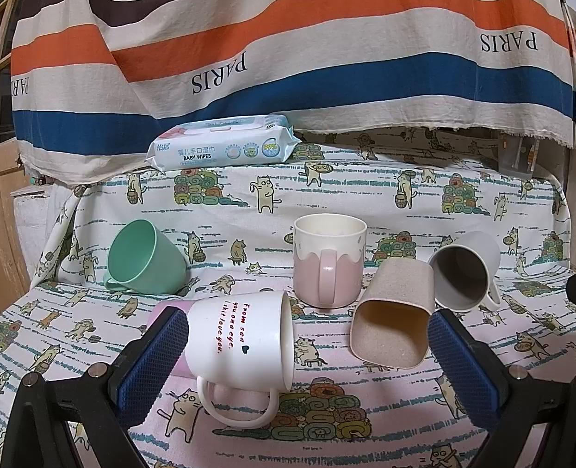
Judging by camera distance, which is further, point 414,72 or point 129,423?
point 414,72

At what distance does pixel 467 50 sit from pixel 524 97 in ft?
0.404

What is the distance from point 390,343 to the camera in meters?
0.250

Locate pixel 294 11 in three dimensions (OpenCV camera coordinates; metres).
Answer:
(0.005, -0.338, 0.337)

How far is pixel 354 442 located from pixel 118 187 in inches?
16.82

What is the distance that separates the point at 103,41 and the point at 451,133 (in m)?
0.674

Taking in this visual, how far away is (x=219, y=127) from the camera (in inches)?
14.73

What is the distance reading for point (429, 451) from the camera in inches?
5.18

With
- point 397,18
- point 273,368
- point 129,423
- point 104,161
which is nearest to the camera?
point 129,423

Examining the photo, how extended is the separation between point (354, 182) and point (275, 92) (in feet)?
0.631

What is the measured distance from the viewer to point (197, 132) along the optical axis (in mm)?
368

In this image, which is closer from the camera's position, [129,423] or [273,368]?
[129,423]

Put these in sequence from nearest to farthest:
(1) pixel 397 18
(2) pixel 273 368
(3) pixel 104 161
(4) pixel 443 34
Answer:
(2) pixel 273 368 → (4) pixel 443 34 → (1) pixel 397 18 → (3) pixel 104 161

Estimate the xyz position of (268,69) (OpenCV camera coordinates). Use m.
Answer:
(-0.035, -0.256, 0.392)

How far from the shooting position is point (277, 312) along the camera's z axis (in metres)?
0.182

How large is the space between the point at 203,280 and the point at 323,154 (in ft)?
0.897

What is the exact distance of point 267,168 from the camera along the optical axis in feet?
1.219

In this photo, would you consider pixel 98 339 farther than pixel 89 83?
No

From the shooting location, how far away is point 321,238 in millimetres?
282

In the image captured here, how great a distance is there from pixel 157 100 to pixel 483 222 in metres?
0.583

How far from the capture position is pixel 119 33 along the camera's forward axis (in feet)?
1.006

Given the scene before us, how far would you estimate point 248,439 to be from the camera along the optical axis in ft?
0.514

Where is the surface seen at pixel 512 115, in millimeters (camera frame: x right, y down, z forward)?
(368, -195, 330)
